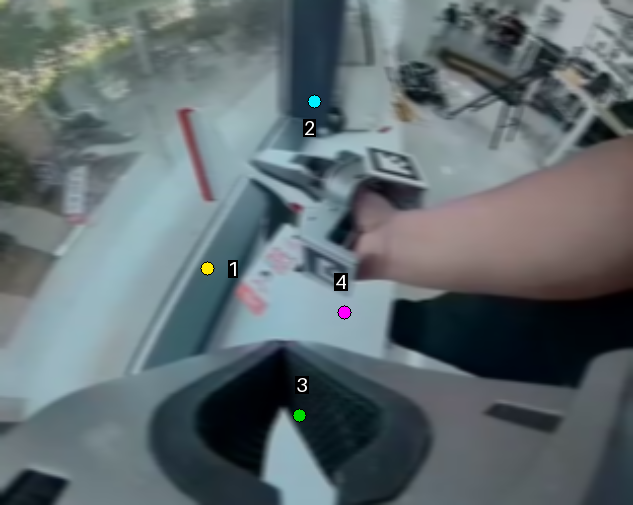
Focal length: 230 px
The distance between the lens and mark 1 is 373 mm.
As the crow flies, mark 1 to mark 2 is 517 mm.
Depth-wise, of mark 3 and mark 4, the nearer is mark 3.
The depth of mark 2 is 558 mm.
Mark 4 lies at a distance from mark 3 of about 331 mm.
